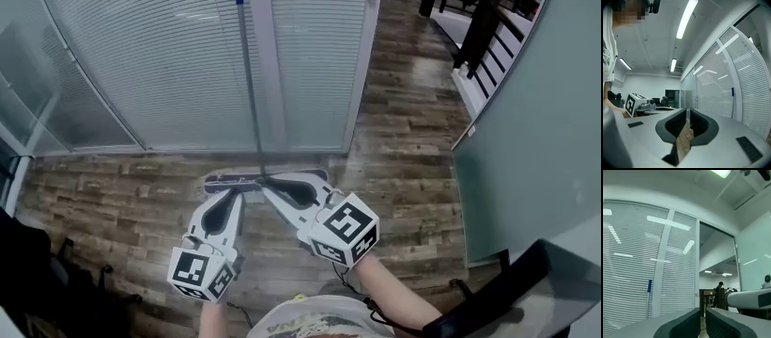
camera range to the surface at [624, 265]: 32.2 in
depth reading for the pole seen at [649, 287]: 30.0 in
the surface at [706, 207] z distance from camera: 67.0 in
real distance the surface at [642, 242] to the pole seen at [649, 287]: 21.5 in
